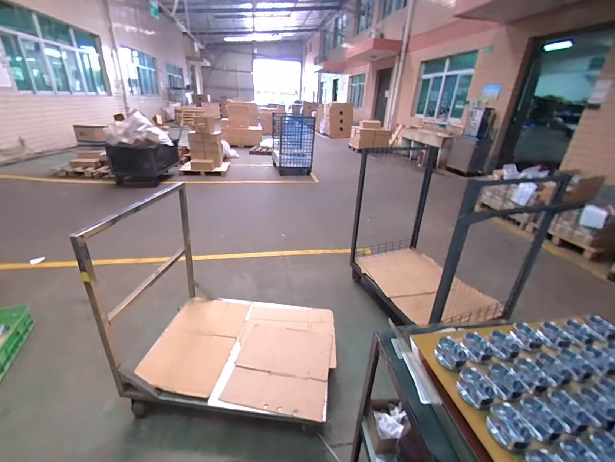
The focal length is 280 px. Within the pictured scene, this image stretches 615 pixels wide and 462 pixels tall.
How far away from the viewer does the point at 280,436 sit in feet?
4.173

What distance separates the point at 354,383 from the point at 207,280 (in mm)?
1442

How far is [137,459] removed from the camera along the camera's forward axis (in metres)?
1.202

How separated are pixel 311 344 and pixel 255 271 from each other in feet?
3.746

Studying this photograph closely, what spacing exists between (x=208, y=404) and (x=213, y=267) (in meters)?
1.405

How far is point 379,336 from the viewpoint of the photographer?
2.842 ft

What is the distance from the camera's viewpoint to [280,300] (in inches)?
85.91

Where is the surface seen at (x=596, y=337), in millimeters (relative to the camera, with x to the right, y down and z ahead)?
(833, 307, 809)

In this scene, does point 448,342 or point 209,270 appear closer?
point 448,342

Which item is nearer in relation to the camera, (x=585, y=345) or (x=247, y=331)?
(x=585, y=345)

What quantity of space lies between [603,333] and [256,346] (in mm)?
1404

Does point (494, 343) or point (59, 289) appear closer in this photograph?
point (494, 343)

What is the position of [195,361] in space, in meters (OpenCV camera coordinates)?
(-0.579, 0.675, 1.446)

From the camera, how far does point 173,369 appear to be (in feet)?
4.542

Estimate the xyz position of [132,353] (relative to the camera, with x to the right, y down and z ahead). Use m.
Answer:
(-1.181, 0.825, 1.892)

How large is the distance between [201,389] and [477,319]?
154.4 centimetres

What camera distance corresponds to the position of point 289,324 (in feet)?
5.600

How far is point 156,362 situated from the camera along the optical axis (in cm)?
140.1

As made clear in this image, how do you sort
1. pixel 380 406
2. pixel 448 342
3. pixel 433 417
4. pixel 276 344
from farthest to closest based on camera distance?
pixel 276 344
pixel 380 406
pixel 448 342
pixel 433 417

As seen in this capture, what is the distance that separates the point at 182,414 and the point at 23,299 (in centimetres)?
160.7

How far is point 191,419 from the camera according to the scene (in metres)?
1.347

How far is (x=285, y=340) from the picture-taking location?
5.104 ft

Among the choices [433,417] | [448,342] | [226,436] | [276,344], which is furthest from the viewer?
[276,344]
